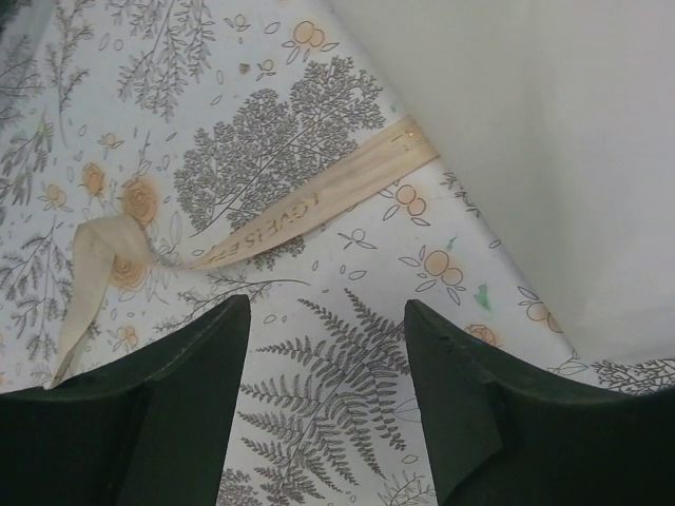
Operator: How much farther forward along the tool axis is the rose at column 139, row 200 than the fingertips? Reply in plain English.
Robot: 4.2 in along the approach axis.
Operator: Looking at the image, does the rose at column 139, row 200 sit to the right of the end effector?
Robot: no
Operator: Looking at the image, how far left or right of the fingertips is the cream ribbon? Reply in plain English.
Robot: About 1.4 in right.
Operator: remaining TCP advance to the cream ribbon? Reply in plain English.
Robot: Estimated 3.3 in.
